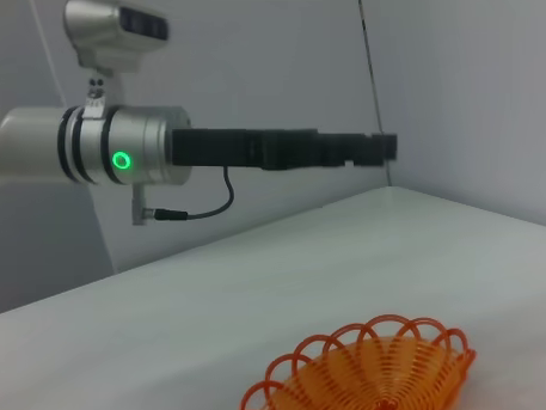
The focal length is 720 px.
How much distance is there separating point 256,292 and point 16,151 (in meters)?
0.313

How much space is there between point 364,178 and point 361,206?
74 mm

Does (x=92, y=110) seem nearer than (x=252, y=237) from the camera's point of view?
Yes

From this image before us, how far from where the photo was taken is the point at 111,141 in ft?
1.587

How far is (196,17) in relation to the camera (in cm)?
87.8

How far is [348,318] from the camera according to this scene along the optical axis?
0.628 m

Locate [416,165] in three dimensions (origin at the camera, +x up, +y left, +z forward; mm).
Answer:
(51, -186, 947)

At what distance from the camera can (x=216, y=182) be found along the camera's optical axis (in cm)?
93.2

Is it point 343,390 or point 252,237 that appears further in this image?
point 252,237

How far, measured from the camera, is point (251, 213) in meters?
0.957

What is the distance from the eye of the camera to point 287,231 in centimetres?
90.9

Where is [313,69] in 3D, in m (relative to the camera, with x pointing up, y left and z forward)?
(0.174, -0.052, 0.945)

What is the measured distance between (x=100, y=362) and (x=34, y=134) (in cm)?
24.7

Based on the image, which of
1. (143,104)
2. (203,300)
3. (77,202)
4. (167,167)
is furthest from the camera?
(77,202)

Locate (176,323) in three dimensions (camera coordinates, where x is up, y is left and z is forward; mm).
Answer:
(-115, 94, 700)

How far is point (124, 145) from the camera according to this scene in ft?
1.580

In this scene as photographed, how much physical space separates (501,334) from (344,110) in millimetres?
486

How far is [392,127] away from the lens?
97.1cm

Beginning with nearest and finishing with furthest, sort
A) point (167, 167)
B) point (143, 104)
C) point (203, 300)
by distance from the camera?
point (167, 167) → point (203, 300) → point (143, 104)

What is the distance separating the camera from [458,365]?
0.445 m

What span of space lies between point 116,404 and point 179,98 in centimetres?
43.4

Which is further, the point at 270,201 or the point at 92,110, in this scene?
the point at 270,201

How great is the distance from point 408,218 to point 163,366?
371mm
